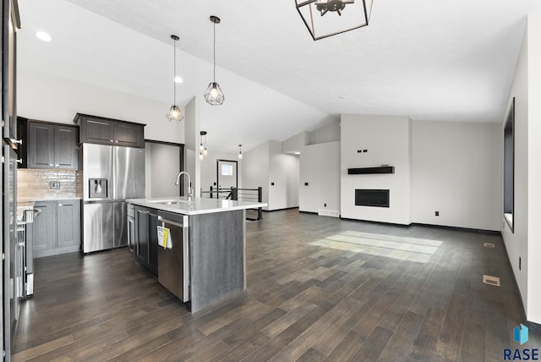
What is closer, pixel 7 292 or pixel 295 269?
pixel 7 292

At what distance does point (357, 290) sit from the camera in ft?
9.20

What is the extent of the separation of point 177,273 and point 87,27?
3505mm

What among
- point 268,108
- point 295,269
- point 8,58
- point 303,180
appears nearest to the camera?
point 8,58

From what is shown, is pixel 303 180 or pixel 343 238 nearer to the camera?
pixel 343 238

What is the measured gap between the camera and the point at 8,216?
1.50 m

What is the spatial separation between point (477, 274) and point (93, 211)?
229 inches

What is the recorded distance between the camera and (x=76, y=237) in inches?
171

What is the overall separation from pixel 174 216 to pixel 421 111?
5.52 m

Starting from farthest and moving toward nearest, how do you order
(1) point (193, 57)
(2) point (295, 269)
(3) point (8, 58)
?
1. (1) point (193, 57)
2. (2) point (295, 269)
3. (3) point (8, 58)

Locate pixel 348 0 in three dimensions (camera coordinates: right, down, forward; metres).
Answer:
(0.42, -0.98, 1.38)

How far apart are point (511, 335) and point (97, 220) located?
543 centimetres

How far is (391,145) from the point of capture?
6.70 metres

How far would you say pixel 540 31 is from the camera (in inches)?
81.4

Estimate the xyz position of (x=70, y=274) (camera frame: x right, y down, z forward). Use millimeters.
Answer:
(-2595, 1212, 3309)

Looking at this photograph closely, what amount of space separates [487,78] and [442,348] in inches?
131

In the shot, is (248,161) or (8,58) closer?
(8,58)

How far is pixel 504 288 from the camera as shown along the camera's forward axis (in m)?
2.85

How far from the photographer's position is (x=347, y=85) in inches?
182

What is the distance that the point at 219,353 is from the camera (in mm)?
1773

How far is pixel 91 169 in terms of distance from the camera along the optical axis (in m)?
4.29

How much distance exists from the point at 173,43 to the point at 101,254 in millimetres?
3574

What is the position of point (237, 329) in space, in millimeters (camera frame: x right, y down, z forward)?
(-264, 1205, 2070)
